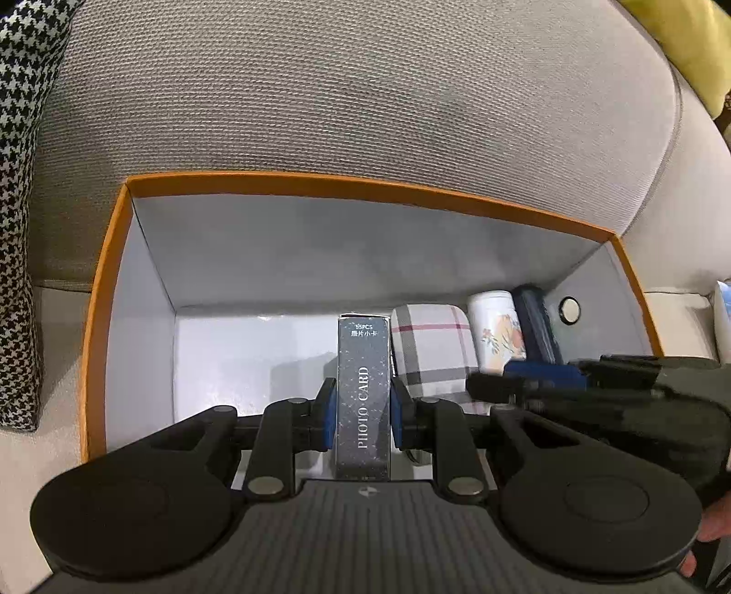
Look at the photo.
From the lens, the spot at <325, 131> is about 0.151 metres away.
Along the camera's viewing axis, the spot at <589, 114> is 0.168 metres out.
Looking at the spot at <639, 182> and the spot at <344, 351>, the one further back is the spot at <639, 182>.
The direct distance between the spot at <344, 351> and the spot at <272, 324> works out to 0.081 metres.
From where the picture was taken, the spot at <196, 106> is about 0.122 metres away.
The real-world distance between the spot at <639, 182> and the spot at <589, 114> is approximately 0.118 metres.
Between the spot at <196, 106> and the spot at <325, 131>, the distance is 0.066 metres.
From the lens, the spot at <272, 324> is about 0.196 metres away.
